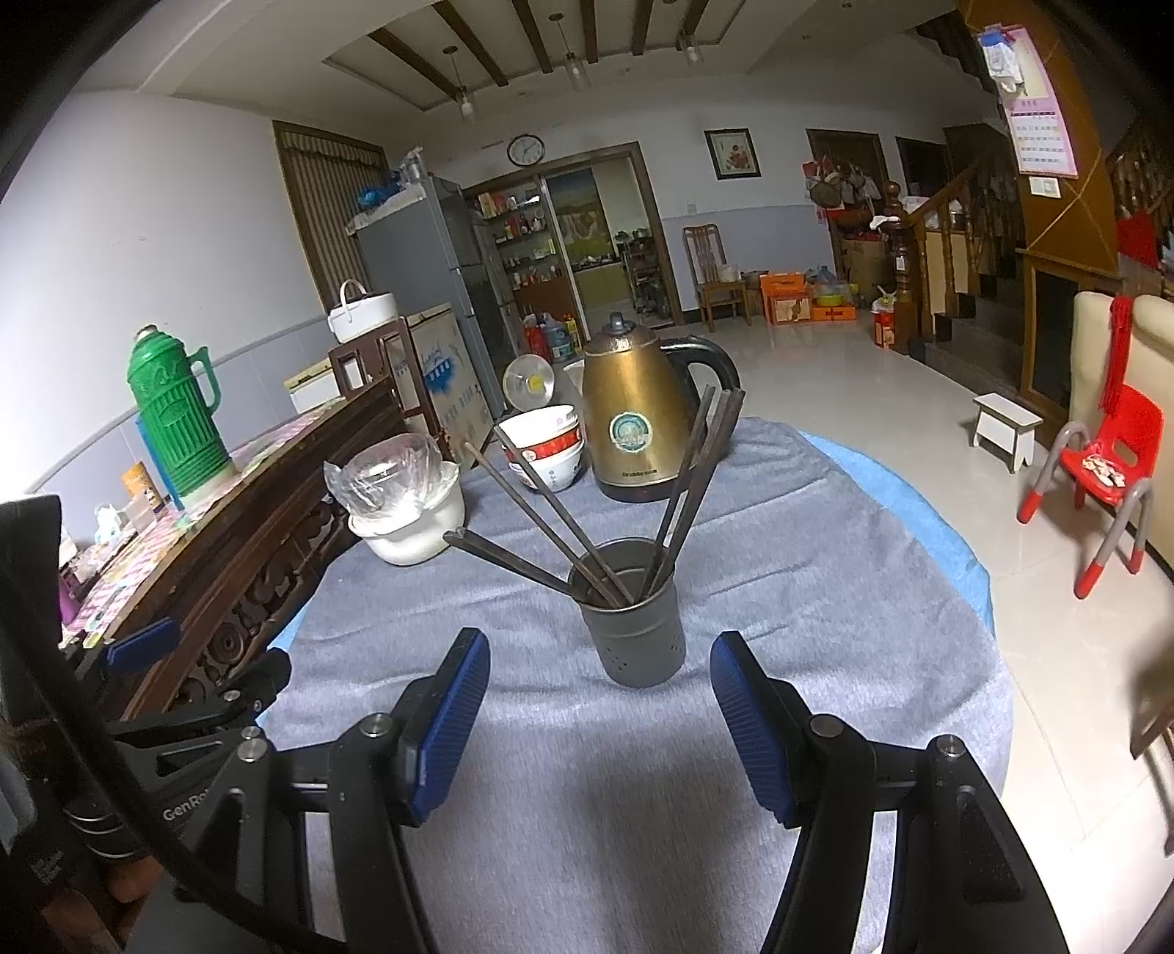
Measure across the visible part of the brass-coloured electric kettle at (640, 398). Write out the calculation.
Actual span ≈ 20.9 cm
Endpoints: (594, 471), (680, 338)
Span in the image = √((680 - 594)² + (471 - 338)²) = 158 px
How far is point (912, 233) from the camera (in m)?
1.93
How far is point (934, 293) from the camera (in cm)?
209.8
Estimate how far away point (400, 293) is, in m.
2.58
